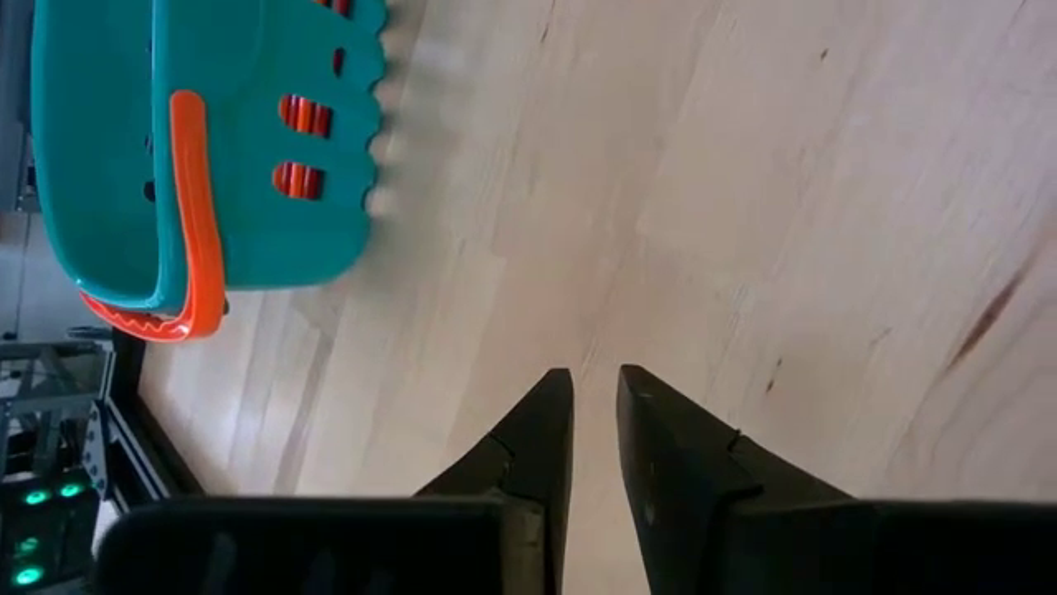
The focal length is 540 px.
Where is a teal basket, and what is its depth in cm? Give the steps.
Location: (123, 50)
Edge pixels: (35, 156), (369, 156)
Size in the image = 369 - 35 = 334 px
True size ≈ 16.7 cm
Distance = focal length × true size / size in the image = 540 × 16.7 / 334 = 27.0 cm
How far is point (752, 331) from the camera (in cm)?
16.1
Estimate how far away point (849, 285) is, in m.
0.14
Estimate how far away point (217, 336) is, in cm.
36.7
